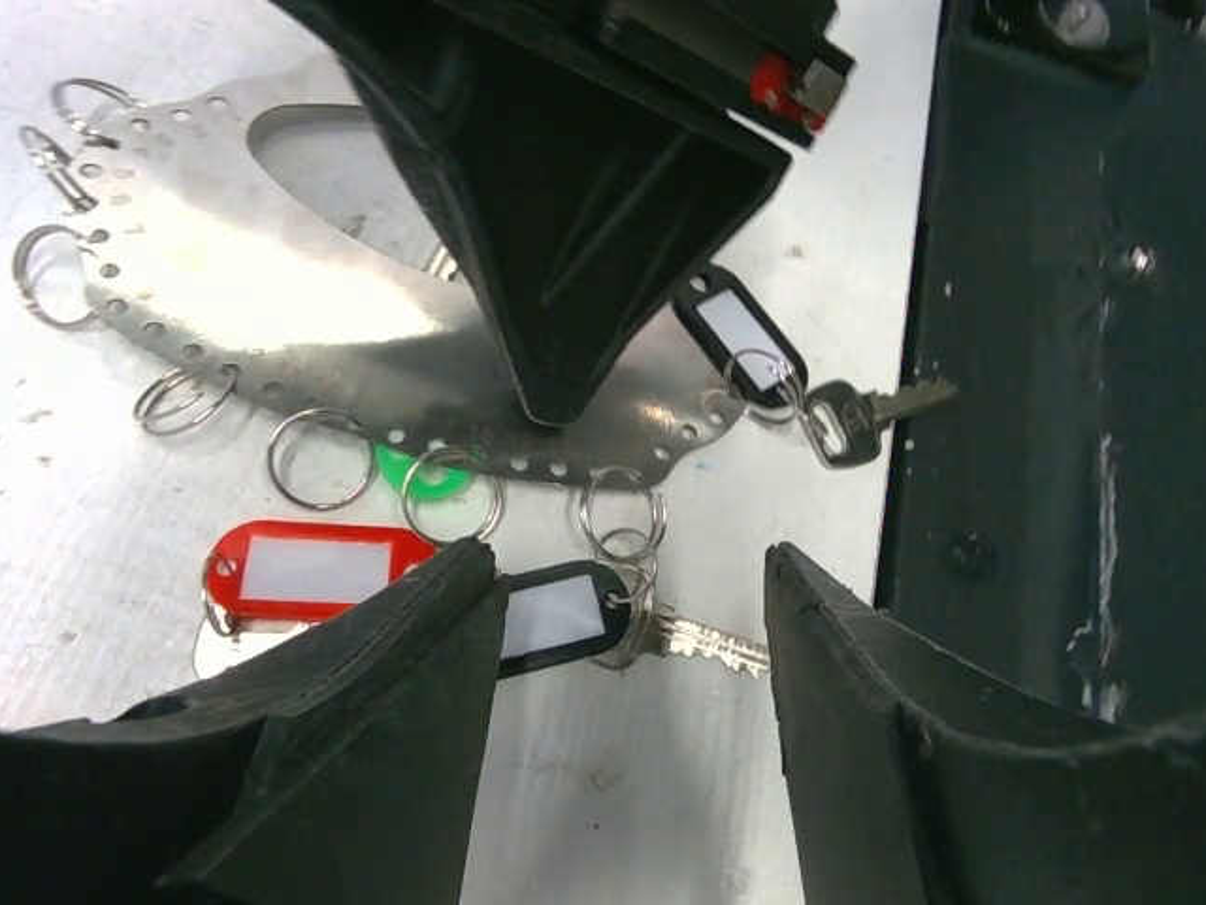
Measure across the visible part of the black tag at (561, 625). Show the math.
True span ≈ 2.1 cm
Edge pixels: (550, 568), (569, 661)
Apparent span = sqrt((569 - 550)^2 + (661 - 568)^2) = 95 px
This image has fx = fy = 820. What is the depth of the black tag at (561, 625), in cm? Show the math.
Distance from the camera = focal length * true span / apparent span = 820 * 2.1 / 95 = 18.1 cm
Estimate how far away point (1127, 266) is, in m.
0.273
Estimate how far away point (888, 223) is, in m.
0.257
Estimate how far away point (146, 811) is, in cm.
4.9
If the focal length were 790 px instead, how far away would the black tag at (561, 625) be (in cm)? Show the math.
Distance from the camera = focal length * true span / apparent span = 790 * 2.1 / 95 = 17.5 cm
